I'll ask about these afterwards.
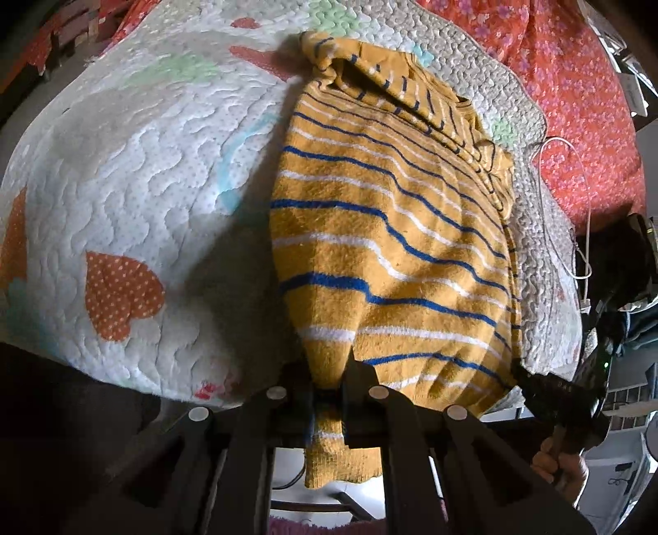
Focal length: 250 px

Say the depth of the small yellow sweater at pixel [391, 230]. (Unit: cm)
Approximately 14.6 cm
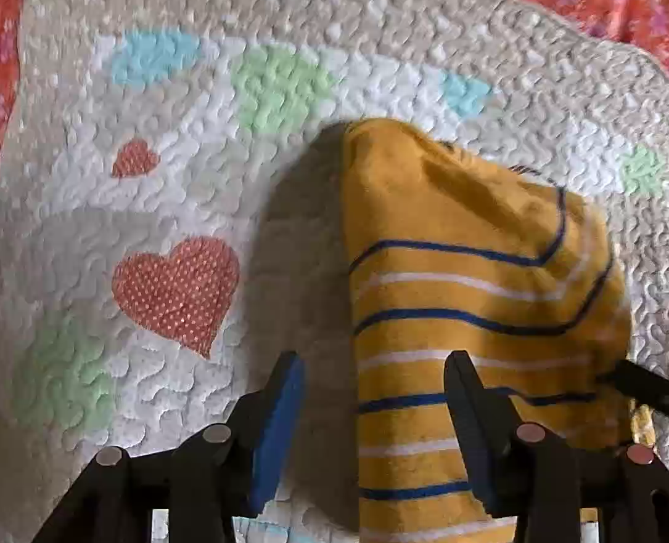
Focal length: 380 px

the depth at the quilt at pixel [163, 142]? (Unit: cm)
Approximately 30.8 cm
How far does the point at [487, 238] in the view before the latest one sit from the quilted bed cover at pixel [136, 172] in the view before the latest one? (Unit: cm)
Approximately 29.8 cm
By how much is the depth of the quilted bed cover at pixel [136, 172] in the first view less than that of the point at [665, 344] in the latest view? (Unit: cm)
18.2 cm
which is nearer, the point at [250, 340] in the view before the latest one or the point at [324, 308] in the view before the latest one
The point at [324, 308] in the view before the latest one
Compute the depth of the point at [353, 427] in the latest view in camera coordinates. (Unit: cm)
Approximately 22.2 cm
